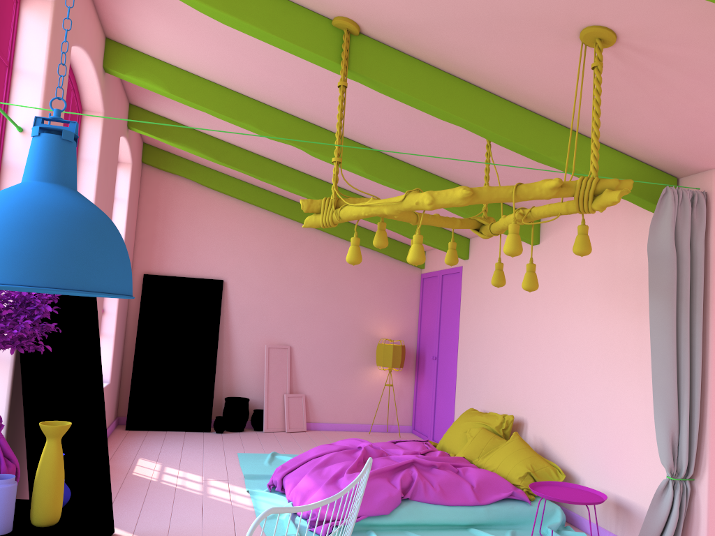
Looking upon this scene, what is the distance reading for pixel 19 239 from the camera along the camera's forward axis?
5.15 feet

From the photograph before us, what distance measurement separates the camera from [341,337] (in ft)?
32.1

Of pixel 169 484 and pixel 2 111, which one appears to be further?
pixel 169 484

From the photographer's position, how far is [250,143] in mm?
7421

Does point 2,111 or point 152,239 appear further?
point 152,239

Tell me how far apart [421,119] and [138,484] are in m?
4.29

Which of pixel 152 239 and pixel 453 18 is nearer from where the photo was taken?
pixel 453 18

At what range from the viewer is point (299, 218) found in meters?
9.60

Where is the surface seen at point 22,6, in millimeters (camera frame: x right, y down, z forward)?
(-2114, -1696, 3910)

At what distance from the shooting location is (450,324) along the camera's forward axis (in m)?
8.85

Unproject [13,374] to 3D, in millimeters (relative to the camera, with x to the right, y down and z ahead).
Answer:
(-2100, 607, 3781)

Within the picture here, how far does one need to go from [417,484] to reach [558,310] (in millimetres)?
2218

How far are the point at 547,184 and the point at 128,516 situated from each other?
413cm

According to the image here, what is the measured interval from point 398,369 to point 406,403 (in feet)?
1.86

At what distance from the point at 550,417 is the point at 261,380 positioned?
15.6 ft

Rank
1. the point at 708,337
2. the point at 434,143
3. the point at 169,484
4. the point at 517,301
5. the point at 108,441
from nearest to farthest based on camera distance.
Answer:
the point at 708,337 → the point at 434,143 → the point at 169,484 → the point at 517,301 → the point at 108,441

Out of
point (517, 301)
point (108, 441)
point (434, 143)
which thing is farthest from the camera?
point (108, 441)

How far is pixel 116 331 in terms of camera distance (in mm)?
8112

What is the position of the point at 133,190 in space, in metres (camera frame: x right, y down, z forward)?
(-3.07, -1.16, 8.46)

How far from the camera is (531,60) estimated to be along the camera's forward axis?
12.5ft

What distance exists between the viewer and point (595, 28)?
329cm

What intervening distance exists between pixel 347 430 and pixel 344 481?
14.8 ft

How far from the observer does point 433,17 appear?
146 inches
